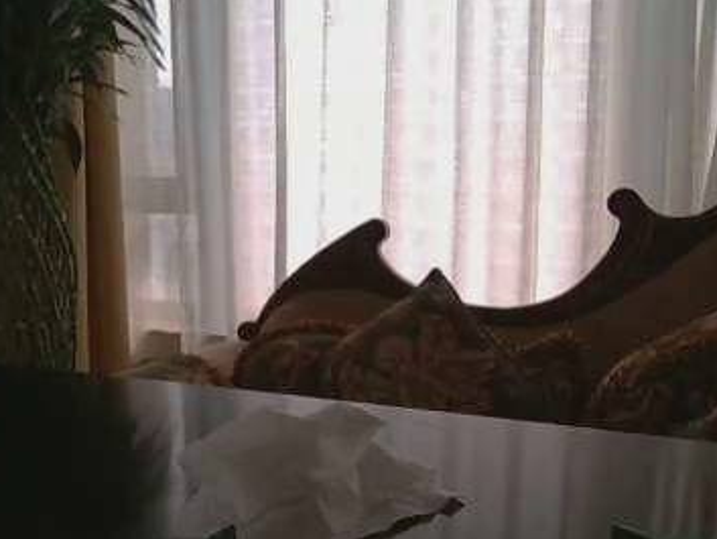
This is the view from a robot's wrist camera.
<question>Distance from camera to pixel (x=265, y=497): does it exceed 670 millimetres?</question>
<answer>No</answer>
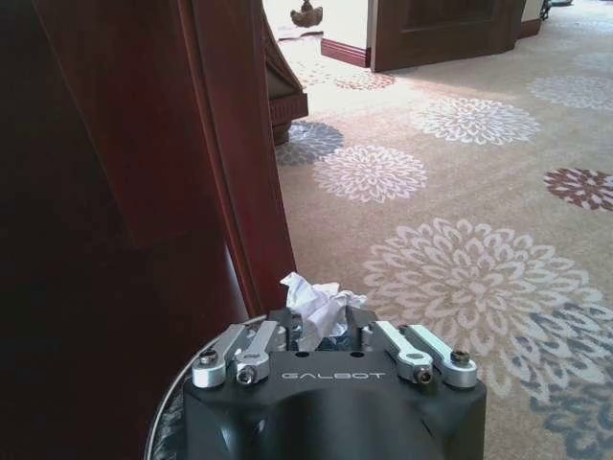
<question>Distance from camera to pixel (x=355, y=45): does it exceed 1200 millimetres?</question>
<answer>Yes</answer>
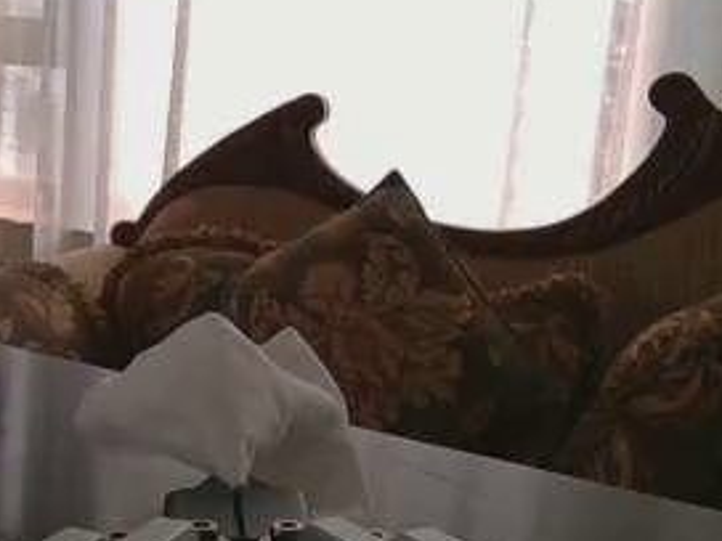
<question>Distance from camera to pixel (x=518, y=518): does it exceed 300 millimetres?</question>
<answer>Yes</answer>
